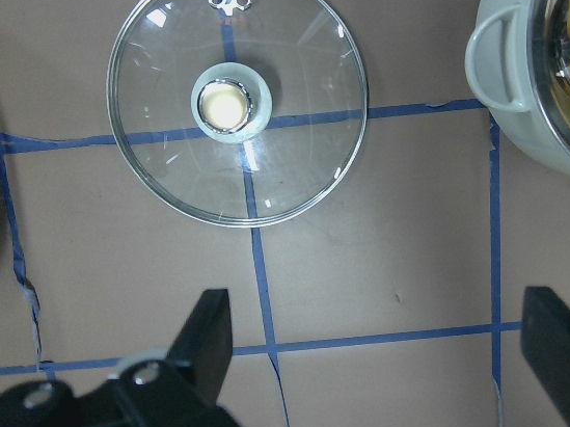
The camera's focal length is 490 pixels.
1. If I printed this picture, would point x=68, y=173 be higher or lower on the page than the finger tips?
Point x=68, y=173 is higher in the picture.
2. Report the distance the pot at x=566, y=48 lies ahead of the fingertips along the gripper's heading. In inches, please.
10.8 inches from the fingertips.
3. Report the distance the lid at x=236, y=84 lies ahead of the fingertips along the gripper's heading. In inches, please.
9.7 inches from the fingertips.
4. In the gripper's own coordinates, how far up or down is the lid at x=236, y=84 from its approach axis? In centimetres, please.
It's 6.7 centimetres up in the gripper's frame.
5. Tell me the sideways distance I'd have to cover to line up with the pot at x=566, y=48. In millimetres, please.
171 millimetres to the right.
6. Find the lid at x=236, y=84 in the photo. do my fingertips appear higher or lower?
The fingertips are lower in the photo.
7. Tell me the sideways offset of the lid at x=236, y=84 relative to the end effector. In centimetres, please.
Just about 10.1 centimetres to the left.
